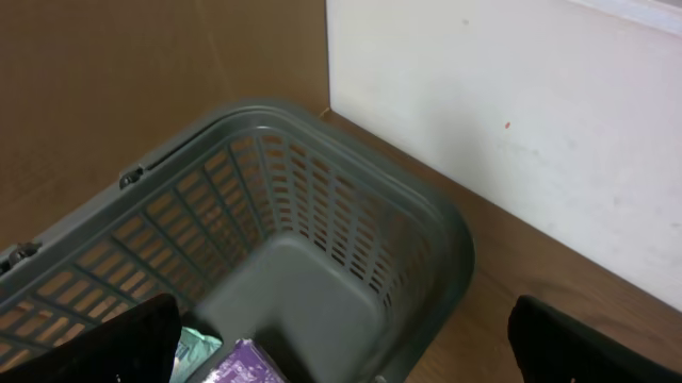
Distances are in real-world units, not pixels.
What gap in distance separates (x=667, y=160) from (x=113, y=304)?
63.9 centimetres

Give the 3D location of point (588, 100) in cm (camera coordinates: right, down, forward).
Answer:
(29.0, -10.9, 40.6)

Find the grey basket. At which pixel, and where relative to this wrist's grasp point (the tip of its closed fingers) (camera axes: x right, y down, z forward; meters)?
(448, 239), offset (0.088, 0.007, 0.195)

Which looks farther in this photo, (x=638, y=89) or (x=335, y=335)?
(x=335, y=335)

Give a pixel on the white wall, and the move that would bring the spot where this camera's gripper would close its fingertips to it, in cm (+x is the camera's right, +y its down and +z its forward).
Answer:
(512, 106), offset (23.2, -15.1, 37.9)

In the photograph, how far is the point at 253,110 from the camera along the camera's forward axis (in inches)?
14.84

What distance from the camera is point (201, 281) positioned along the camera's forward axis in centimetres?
47.0

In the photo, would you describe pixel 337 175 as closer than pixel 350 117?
Yes

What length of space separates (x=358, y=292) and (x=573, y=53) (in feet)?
1.32

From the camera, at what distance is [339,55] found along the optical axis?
0.63 m

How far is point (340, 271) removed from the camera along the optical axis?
1.702ft

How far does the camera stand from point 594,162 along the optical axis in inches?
17.64

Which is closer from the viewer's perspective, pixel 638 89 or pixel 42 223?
pixel 638 89

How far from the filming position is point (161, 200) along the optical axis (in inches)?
13.77

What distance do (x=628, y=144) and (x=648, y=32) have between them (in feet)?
0.42

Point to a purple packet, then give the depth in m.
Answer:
(253, 365), 0.389 m

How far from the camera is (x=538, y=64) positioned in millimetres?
417

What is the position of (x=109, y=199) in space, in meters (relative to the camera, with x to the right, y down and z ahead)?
(-0.210, 0.007, 0.306)

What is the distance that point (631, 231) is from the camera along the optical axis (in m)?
0.48

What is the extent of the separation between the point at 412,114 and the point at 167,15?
0.39 meters
